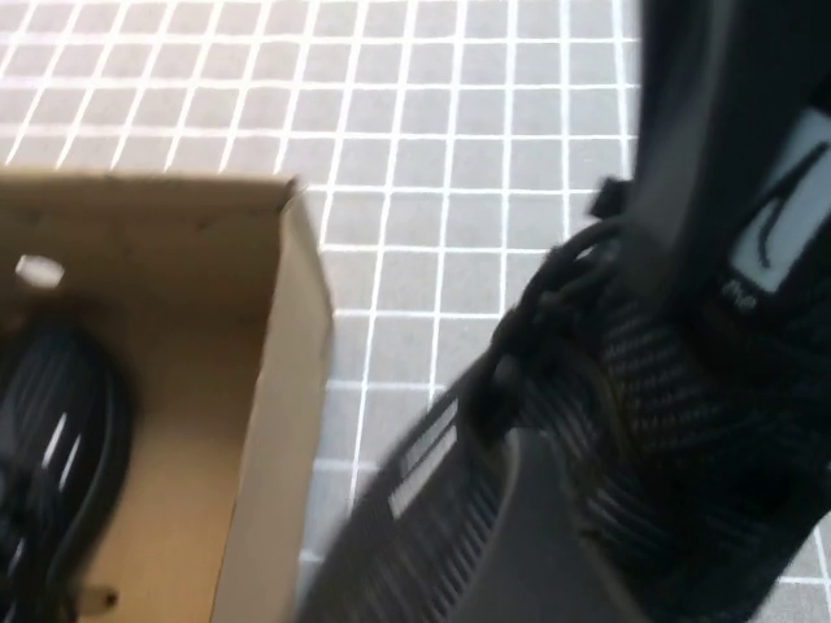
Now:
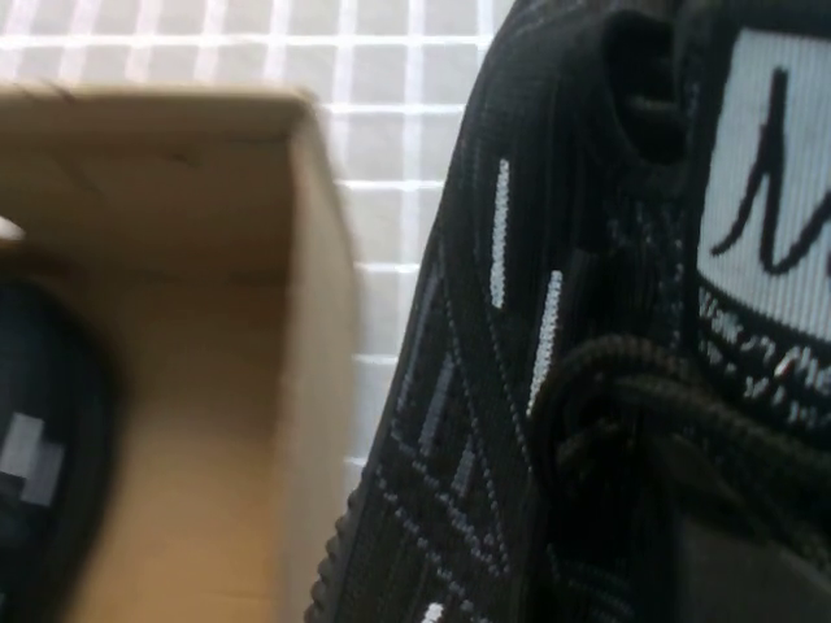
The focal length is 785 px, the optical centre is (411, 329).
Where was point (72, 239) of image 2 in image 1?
[108, 283]
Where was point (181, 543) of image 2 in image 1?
[179, 525]
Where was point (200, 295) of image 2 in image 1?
[206, 331]
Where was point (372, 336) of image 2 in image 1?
[338, 368]
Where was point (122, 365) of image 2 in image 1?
[140, 384]
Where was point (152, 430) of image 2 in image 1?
[161, 436]
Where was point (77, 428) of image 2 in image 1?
[103, 428]
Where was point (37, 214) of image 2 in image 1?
[83, 263]
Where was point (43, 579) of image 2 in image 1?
[71, 541]
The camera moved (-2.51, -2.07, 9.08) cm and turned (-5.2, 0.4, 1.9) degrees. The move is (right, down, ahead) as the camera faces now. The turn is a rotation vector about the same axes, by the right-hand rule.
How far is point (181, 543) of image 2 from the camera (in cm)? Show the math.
Same point in image 1: (179, 525)
Lens distortion: small
Corrected for the turn = (179, 525) rotated by (5.2, -0.4, -1.9) degrees = (183, 459)
Shift in y = 459 - 543 = -84 px
Pixels from centre = 459 - 329 = 130 px
Depth = (focal length · move down - pixels from centre · move ahead) / shift = (785 · (-2.07) - 130 · 9.08) / (-84) = (-1624.95 - 1180.4) / (-84) = -2805.35 / (-84) = 33.4 cm
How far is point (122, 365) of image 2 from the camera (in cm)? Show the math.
Same point in image 1: (140, 384)
Lens distortion: small
Corrected for the turn = (140, 384) rotated by (5.2, -0.4, -1.9) degrees = (135, 322)
Shift in y = 322 - 365 = -43 px
Pixels from centre = 322 - 329 = -7 px
Depth = (focal length · move down - pixels from centre · move ahead) / shift = (785 · (-2.07) - (-7) · 9.08) / (-43) = (-1624.95 - (-63.56)) / (-43) = -1561.39 / (-43) = 36.3 cm
